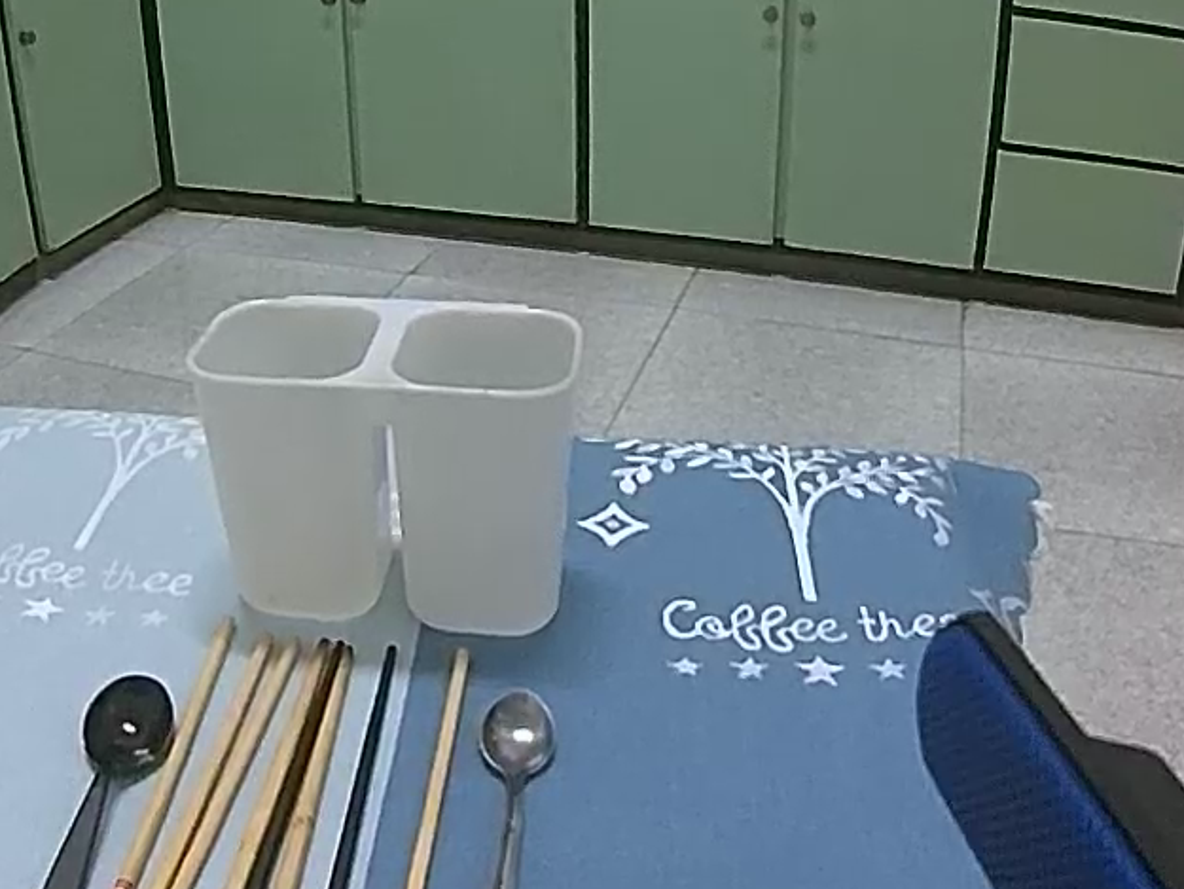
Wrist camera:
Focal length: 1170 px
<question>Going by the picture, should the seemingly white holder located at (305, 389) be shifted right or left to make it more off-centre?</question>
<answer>left</answer>
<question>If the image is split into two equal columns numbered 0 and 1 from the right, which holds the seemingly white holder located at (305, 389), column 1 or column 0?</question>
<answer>column 1</answer>
